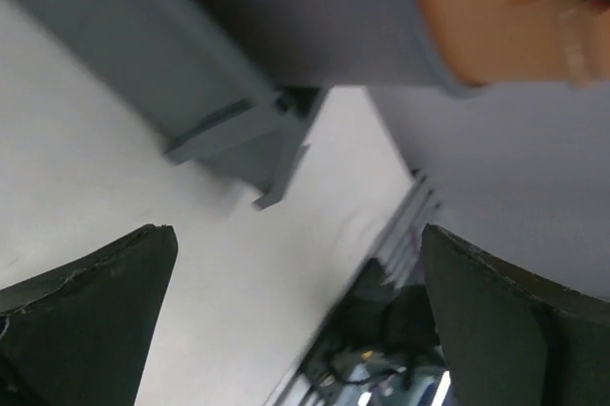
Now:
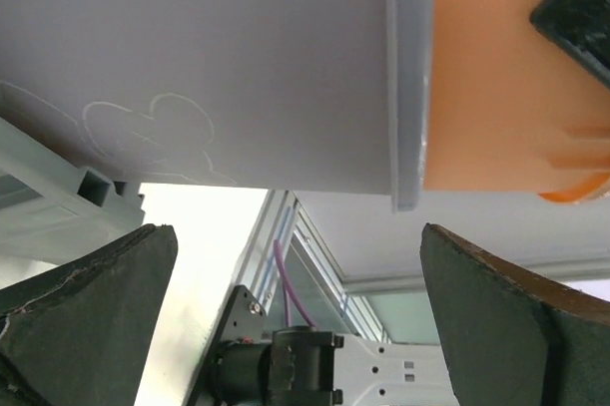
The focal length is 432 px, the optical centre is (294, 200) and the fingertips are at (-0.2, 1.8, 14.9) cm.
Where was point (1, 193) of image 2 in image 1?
[229, 112]
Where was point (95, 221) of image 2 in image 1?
[277, 131]
